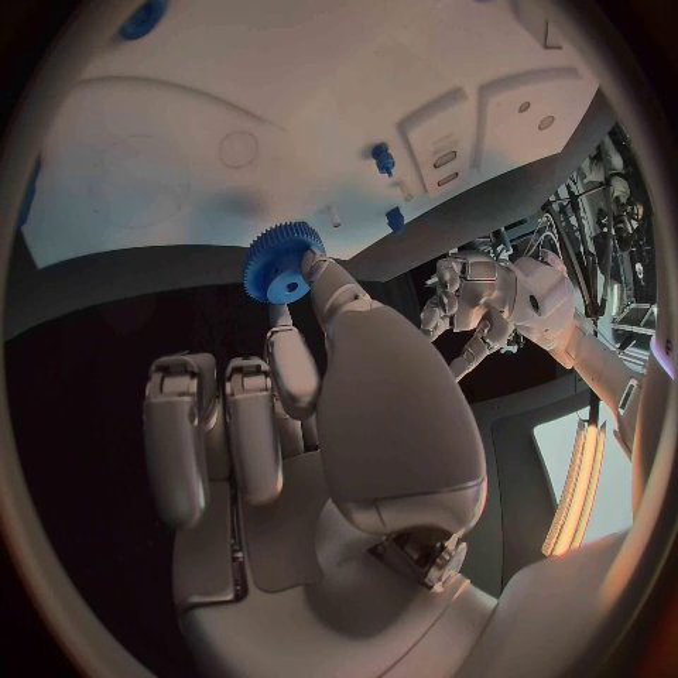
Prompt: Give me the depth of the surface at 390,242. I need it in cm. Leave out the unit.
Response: 33.5

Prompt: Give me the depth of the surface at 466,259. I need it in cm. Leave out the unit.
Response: 19.4

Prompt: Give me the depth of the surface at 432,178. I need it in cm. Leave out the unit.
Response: 15.2

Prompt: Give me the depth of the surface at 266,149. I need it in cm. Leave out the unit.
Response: 9.0

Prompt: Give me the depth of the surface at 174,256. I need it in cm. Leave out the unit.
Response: 14.3

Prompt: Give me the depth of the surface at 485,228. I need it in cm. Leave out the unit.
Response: 39.6

